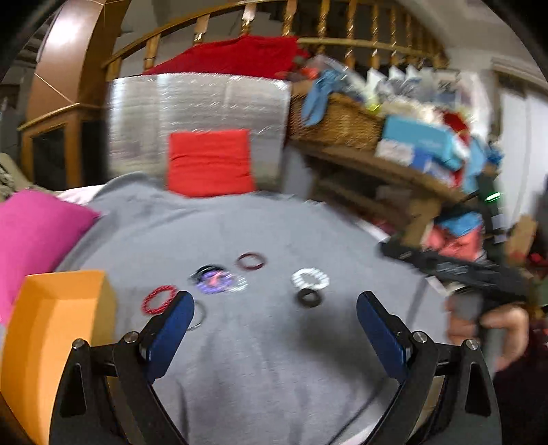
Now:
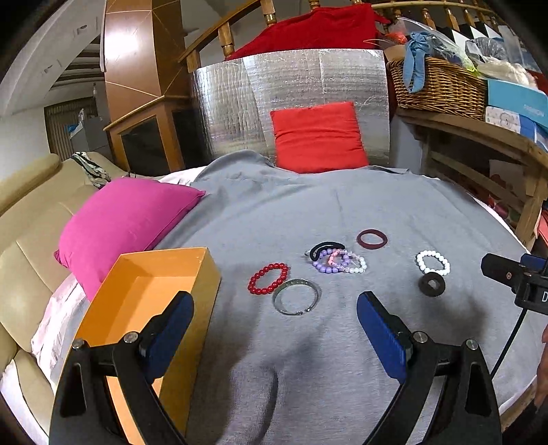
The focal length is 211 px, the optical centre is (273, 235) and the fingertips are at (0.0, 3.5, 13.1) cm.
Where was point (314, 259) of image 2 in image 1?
[199, 280]
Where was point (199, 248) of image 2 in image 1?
[98, 271]
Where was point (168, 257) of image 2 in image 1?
[70, 280]
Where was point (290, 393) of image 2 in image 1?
[197, 400]
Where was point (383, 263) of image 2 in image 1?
[262, 281]
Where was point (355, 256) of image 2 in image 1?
[235, 276]
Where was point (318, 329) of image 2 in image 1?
[208, 342]
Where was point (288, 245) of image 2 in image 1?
[175, 268]
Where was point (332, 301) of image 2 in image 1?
[216, 317]
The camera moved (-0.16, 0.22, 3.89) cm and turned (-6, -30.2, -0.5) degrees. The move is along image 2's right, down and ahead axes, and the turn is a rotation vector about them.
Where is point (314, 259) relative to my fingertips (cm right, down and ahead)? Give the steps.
Match in image 1: (199, 280)
Lens distortion: small
Without the rotation = (199, 280) rotated by (6, 30.2, 0.5) degrees = (314, 255)
Parallax in y = 255 - 259 = -4 px, too small to triangulate
Estimated depth ≈ 32.0 cm
Right of the camera = (x - centre x) · depth / focal length = (314 - 273) · 32.0 / 211 = 6.2 cm
Down from the camera = (y - centre y) · depth / focal length = (259 - 235) · 32.0 / 211 = 3.6 cm
From the fingertips = (right, down, depth) - fingertips = (6.2, 3.6, 32.0) - (0.0, 3.5, 13.1) = (6.2, 0.1, 18.9) cm
Is that point where the fingertips would close? no
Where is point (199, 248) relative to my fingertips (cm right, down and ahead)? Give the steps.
Match in image 1: (98, 271)
Lens distortion: too large to triangulate
Estimated depth ≈ 28.7 cm
Right of the camera ≈ -10.6 cm
Down from the camera ≈ 1.9 cm
From the fingertips = (right, down, depth) - fingertips = (-10.6, 1.9, 28.7) - (0.0, 3.5, 13.1) = (-10.6, -1.6, 15.6) cm
Is that point where the fingertips would close? no
